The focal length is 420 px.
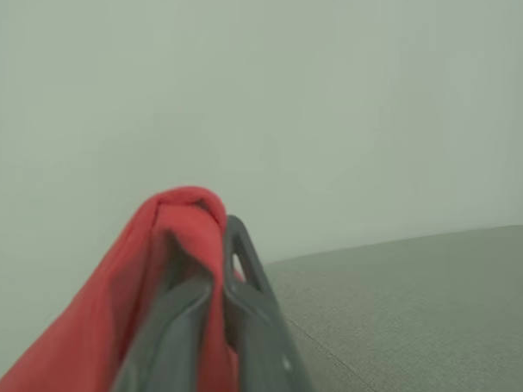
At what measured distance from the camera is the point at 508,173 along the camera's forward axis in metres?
1.229

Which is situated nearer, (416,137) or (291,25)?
(291,25)

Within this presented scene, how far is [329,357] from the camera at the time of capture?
0.524 metres

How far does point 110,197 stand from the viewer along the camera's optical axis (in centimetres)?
56.9

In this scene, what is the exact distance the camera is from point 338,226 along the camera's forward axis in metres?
0.882

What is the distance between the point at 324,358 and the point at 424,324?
0.490 feet

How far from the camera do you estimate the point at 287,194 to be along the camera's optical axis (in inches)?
30.35

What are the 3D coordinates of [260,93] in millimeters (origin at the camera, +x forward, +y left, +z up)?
(667, 3, 158)

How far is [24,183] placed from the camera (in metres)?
0.496

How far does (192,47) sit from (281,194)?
0.306 meters

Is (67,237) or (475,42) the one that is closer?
(67,237)

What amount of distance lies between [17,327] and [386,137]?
2.424 feet

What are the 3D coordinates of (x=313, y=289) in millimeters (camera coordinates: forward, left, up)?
(638, -77, -140)

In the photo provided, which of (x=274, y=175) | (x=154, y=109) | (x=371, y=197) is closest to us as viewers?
(x=154, y=109)

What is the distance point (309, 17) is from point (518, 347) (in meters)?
0.547

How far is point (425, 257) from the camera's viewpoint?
81.7cm

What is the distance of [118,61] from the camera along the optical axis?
1.714ft

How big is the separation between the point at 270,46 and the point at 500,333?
1.690 feet

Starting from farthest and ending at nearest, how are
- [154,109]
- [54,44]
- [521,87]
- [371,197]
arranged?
[521,87]
[371,197]
[154,109]
[54,44]

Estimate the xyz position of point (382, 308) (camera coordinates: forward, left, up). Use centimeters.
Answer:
(59.9, -16.8, -15.7)

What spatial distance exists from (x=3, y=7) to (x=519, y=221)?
1449mm

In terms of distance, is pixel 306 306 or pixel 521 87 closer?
pixel 306 306

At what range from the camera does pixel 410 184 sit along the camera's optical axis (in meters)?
0.982
